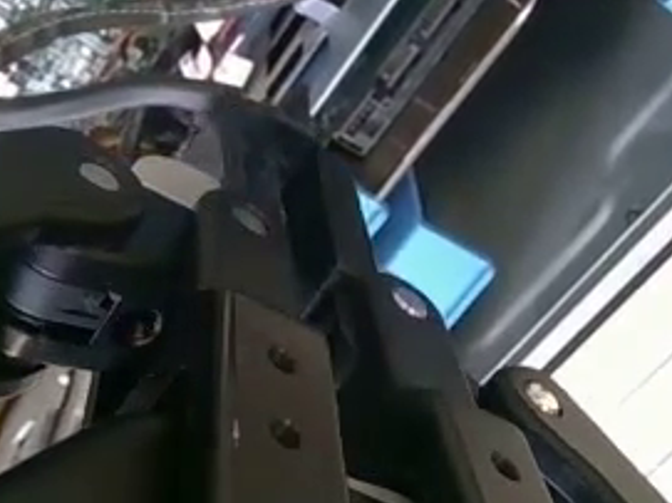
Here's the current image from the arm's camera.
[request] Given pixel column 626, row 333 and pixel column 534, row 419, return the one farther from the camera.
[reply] pixel column 626, row 333
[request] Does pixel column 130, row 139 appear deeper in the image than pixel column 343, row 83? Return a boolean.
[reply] true
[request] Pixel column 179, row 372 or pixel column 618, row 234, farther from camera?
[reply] pixel column 618, row 234
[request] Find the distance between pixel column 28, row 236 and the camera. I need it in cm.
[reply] about 10.0 centimetres
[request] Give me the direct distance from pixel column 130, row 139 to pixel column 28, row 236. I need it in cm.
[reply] about 19.3 centimetres
